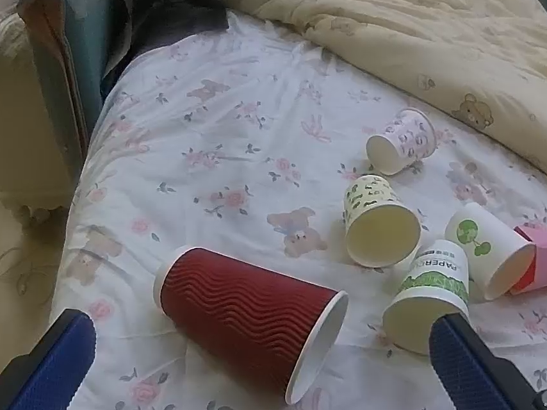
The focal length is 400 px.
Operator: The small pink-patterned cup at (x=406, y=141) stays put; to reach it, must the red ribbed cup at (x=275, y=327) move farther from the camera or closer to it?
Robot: farther
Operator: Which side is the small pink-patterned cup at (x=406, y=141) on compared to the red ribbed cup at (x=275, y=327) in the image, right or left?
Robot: right
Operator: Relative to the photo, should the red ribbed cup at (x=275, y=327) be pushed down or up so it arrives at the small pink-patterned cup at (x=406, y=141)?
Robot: up
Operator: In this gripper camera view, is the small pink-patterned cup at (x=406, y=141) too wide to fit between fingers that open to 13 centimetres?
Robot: nope
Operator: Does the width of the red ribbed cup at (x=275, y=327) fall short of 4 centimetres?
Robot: nope
